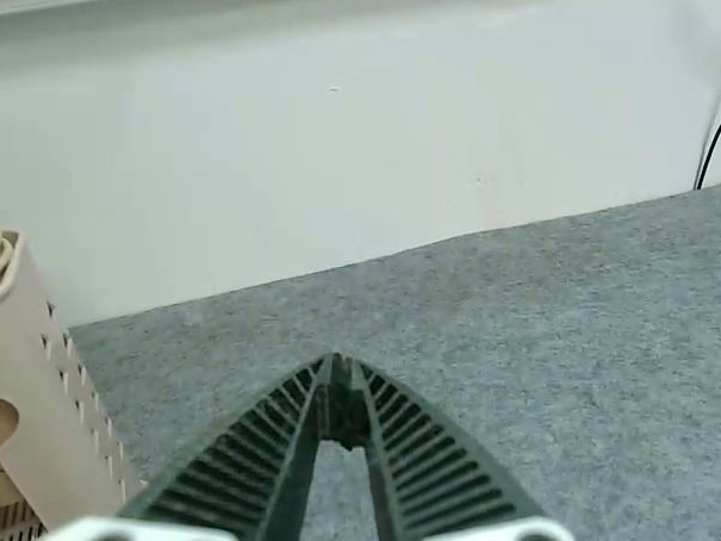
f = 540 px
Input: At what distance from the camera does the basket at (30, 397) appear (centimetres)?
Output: 19.5 centimetres
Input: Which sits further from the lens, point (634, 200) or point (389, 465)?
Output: point (634, 200)
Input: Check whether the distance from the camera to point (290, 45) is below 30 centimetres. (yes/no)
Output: no
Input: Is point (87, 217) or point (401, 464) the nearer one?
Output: point (401, 464)
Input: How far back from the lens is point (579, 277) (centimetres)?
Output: 42.1 centimetres
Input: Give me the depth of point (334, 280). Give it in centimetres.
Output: 47.6 centimetres
